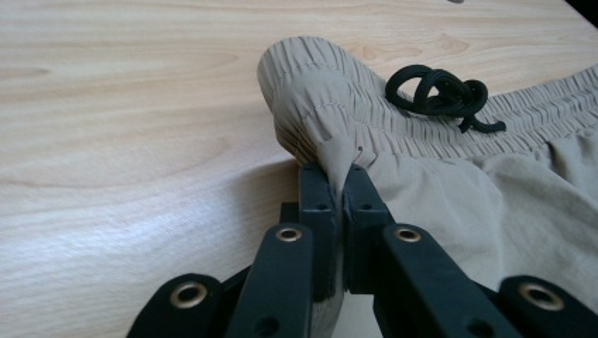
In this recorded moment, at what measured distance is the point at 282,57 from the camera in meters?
0.13

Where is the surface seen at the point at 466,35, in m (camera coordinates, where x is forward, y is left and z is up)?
(0.304, -0.167, 0.134)

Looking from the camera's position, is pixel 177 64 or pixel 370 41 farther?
pixel 370 41

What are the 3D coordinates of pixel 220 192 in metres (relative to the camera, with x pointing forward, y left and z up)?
(0.148, 0.038, -0.011)

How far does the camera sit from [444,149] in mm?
210

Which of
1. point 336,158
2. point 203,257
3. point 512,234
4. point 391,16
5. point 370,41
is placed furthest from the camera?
point 391,16

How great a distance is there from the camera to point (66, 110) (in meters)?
0.14

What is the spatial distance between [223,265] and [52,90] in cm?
12.0

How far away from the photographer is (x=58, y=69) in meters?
0.15

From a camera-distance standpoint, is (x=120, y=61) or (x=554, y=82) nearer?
(x=120, y=61)

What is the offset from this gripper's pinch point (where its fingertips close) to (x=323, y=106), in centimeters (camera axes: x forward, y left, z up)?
(0.1, 0.0, 3.1)

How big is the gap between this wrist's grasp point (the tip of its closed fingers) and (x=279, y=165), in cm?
5.6

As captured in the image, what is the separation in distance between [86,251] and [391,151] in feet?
0.54

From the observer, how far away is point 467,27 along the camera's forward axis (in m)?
0.32

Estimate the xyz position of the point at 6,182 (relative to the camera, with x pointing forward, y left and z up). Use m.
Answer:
(0.123, 0.118, -0.005)

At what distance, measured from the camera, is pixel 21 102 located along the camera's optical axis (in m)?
0.14

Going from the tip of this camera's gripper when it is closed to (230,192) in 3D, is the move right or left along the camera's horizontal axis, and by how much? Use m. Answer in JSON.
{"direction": "left", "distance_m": 0.043}

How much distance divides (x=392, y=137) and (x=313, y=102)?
0.324ft

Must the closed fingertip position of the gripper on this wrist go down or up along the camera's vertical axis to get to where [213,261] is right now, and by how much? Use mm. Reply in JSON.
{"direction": "down", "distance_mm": 32}

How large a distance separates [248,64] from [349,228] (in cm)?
14.9

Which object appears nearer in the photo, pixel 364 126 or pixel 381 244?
pixel 381 244

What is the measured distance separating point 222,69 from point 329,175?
0.399 ft

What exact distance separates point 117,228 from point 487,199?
0.21 m

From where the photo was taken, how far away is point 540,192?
20.7 centimetres

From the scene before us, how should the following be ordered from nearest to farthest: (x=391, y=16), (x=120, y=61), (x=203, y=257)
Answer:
(x=203, y=257), (x=120, y=61), (x=391, y=16)

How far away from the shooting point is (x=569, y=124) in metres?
0.27

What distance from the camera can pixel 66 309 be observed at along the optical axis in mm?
109
